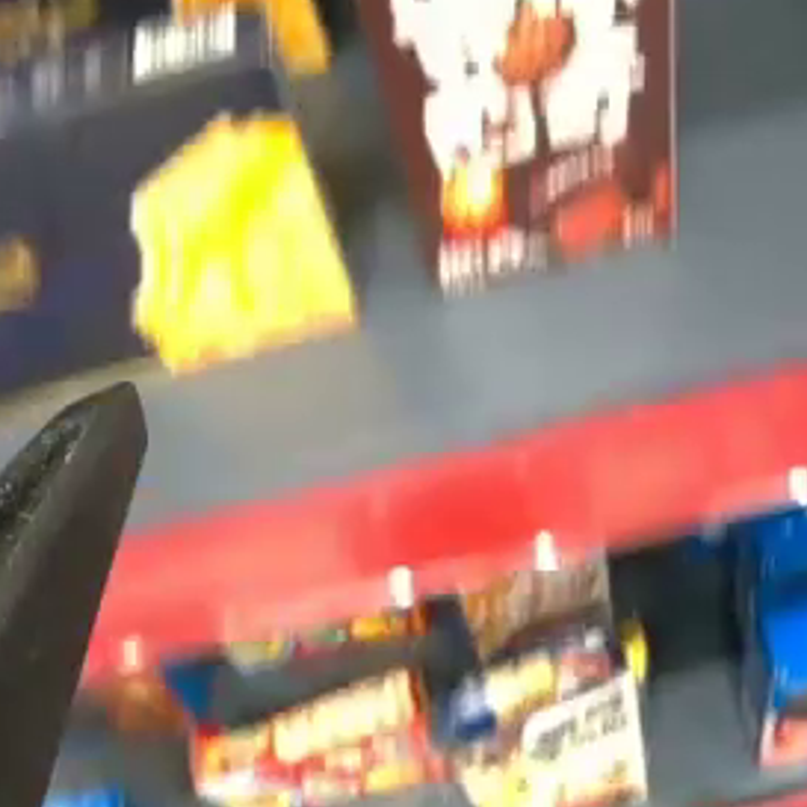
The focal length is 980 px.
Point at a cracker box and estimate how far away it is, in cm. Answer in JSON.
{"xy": [512, 19], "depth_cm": 27.9}
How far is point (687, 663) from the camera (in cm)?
66.7
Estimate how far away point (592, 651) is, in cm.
52.2
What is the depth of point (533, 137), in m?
0.310
